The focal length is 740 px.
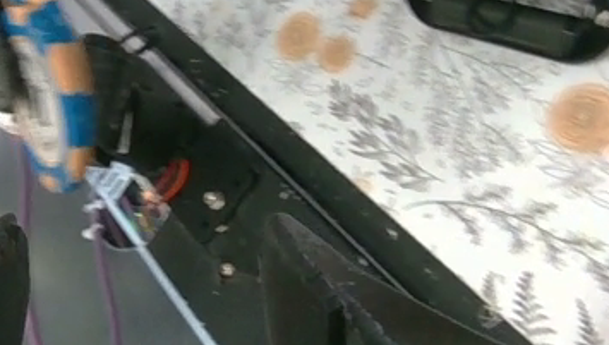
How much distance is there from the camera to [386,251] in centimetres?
49.9

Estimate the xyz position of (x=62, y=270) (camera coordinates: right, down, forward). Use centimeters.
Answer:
(-22.0, 9.0, 65.3)

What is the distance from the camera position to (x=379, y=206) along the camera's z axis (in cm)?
50.6

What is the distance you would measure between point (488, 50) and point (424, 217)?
0.365ft

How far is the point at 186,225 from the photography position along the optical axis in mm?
582

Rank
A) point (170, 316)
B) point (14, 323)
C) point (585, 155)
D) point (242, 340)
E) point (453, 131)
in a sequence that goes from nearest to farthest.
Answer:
point (14, 323), point (585, 155), point (453, 131), point (242, 340), point (170, 316)

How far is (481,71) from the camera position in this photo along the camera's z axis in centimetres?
49.2

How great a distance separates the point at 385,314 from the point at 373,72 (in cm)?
44.6

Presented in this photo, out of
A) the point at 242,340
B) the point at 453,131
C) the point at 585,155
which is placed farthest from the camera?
the point at 242,340

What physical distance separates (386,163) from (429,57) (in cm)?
7.6

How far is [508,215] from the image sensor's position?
1.515 feet

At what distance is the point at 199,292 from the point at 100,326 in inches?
4.30

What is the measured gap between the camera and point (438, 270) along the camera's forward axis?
0.478 m

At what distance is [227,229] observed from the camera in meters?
0.563

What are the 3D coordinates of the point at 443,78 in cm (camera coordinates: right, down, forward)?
(8.6, -6.1, 50.5)

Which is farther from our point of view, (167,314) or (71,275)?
(71,275)

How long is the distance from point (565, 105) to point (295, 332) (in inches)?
14.73

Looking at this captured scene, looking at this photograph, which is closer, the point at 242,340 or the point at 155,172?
the point at 242,340

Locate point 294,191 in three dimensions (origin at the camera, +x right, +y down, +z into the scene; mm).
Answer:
(-10, 13, 544)

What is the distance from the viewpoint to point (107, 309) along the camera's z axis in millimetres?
609

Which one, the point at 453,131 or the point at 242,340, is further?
the point at 242,340

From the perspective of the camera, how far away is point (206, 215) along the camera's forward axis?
1.877ft
